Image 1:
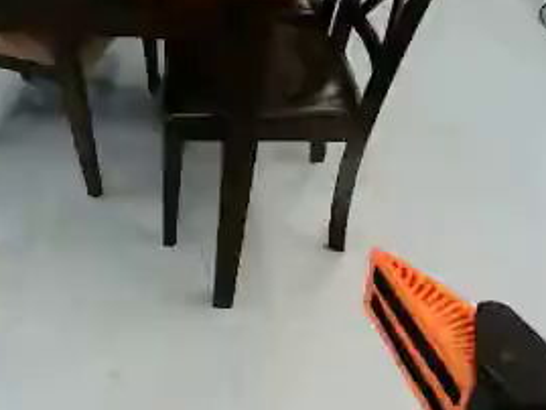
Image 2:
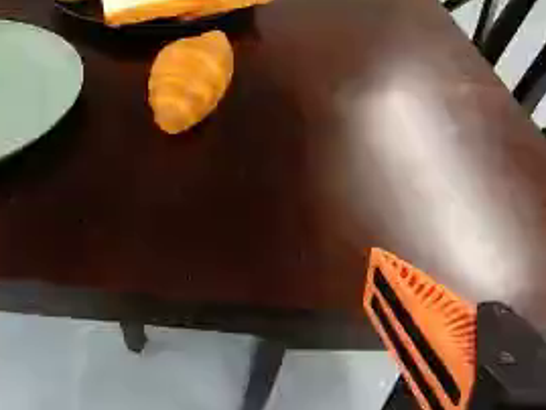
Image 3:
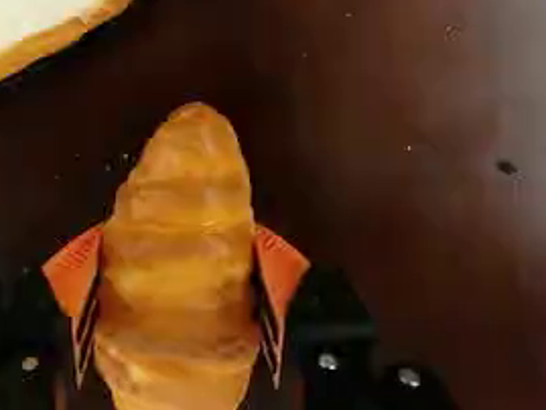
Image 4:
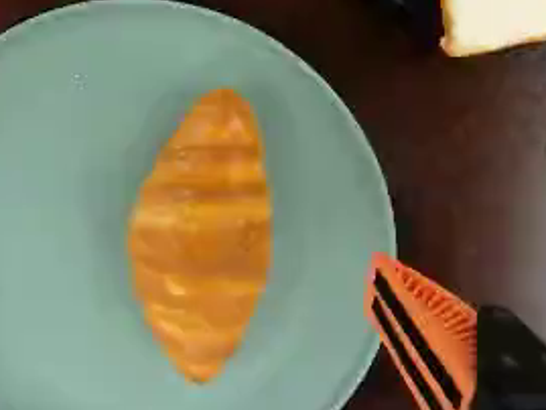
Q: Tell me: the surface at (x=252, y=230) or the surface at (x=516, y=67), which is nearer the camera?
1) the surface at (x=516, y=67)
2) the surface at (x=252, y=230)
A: 2)
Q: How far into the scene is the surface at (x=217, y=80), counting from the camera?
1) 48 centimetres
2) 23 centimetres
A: 2)
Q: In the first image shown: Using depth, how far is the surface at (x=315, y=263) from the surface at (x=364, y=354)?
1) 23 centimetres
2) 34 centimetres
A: 1)
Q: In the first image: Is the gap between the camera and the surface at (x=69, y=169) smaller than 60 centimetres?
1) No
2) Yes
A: 1)
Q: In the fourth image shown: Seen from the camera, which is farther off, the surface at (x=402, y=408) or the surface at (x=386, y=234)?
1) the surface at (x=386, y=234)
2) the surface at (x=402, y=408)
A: 2)
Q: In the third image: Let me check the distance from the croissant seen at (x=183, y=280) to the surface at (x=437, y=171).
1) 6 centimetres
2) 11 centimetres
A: 2)
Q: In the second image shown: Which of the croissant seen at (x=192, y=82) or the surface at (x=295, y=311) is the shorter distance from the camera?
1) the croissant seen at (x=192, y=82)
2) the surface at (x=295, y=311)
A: 2)
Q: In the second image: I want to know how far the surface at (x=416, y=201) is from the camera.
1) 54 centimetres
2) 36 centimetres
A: 2)
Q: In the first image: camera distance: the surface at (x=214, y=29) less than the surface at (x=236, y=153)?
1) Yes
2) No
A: 1)
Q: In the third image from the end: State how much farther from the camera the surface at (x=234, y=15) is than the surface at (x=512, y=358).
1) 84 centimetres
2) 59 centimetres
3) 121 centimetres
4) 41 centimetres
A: 4)
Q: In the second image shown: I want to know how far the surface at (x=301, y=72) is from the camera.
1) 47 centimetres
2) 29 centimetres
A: 1)
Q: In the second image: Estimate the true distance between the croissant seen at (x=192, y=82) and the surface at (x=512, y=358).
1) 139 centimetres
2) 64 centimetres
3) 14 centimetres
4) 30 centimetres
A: 4)
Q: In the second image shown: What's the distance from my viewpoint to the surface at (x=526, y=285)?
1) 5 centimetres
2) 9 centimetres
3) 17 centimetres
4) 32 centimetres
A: 4)
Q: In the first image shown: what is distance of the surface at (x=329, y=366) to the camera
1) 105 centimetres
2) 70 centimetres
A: 1)
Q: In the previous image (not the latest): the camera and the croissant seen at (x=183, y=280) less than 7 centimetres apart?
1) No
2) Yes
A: 1)
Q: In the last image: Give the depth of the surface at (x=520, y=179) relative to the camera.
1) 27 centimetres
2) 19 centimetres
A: 1)
